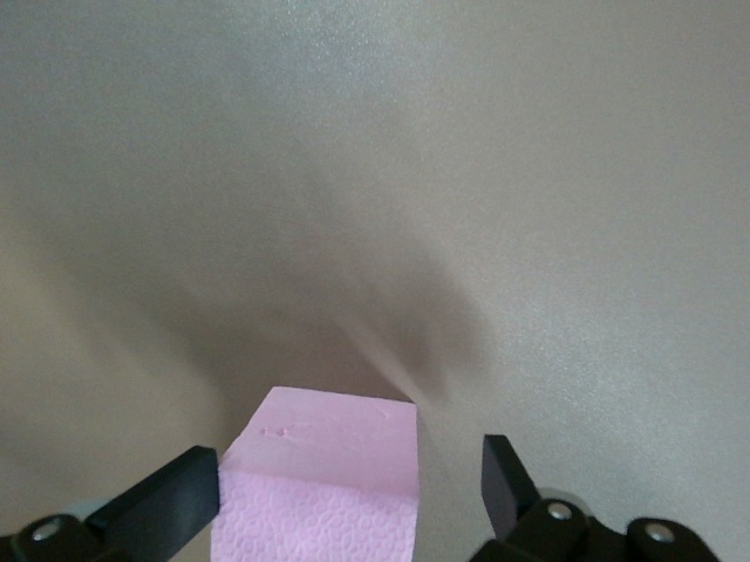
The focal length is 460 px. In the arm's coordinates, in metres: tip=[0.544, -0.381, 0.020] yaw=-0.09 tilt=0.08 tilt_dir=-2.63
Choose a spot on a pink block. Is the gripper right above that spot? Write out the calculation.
Pink block: at (319, 477)
Going straight down, the gripper lands at: (350, 457)
Error right in the picture ≈ -0.005 m
Error up in the picture ≈ 0.011 m, ignoring height (the point only appears below the landing spot because of the viewpoint)
Picture right, in the arm's axes = (cos(yaw), sin(yaw)) = (cos(-0.09), sin(-0.09)) = (0.996, -0.090)
Picture up, in the arm's axes = (-sin(yaw), cos(yaw)) = (0.090, 0.996)
Move = error right * picture right + error up * picture up = -0.005 * (0.996, -0.090) + 0.011 * (0.090, 0.996) = (-0.004, 0.011) m
New position = tip + move = (0.544, -0.381) + (-0.004, 0.011) = (0.540, -0.370) m
Distance to move = sqrt((-0.004)^2 + 0.011^2) = 0.012 m
Lined up (within 0.02 m)? 0.012 < 0.02, so yes
